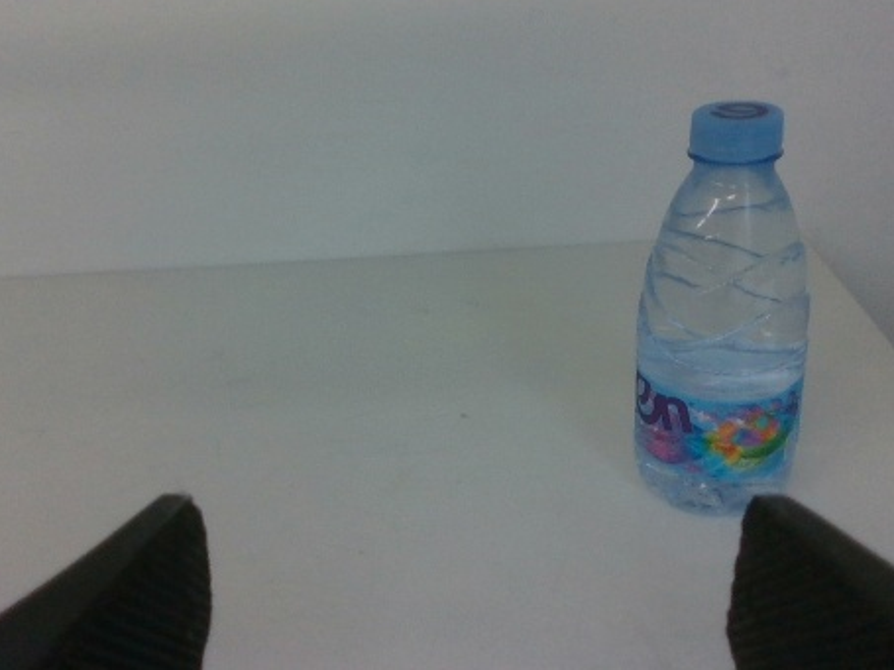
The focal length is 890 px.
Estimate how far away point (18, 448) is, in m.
0.469
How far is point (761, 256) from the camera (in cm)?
33.0
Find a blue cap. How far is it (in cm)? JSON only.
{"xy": [737, 126], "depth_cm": 31.3}
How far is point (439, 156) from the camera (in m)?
0.621
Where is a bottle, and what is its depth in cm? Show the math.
Position in the image: (726, 299)
Edges: (717, 512), (728, 103)
Size in the image = sqrt((728 - 717)**2 + (512 - 103)**2) = 409 px
Physical size ~ 16.7 cm
Depth = focal length * physical size / size in the image = 890 * 16.7 / 409 = 36.3 cm
